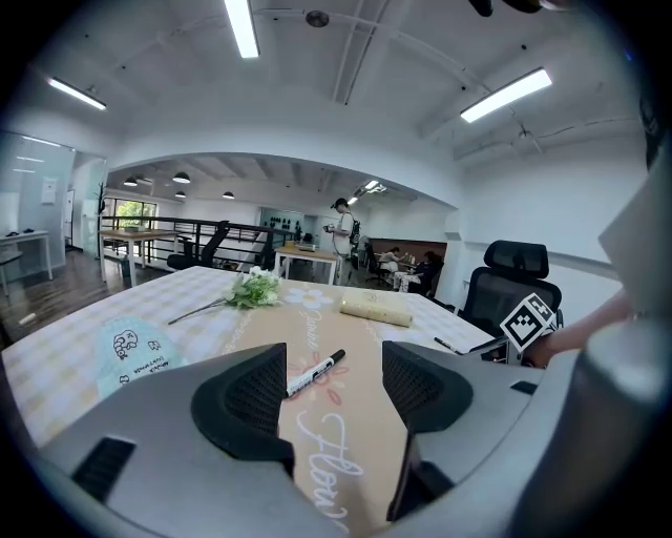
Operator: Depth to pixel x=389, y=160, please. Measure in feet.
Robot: 8.3
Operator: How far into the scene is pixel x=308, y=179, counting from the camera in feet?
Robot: 15.0
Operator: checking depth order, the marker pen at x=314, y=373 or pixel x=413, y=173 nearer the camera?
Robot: marker pen at x=314, y=373
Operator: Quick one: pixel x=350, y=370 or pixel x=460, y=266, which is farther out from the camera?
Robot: pixel x=460, y=266
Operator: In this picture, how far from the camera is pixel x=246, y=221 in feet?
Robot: 15.1
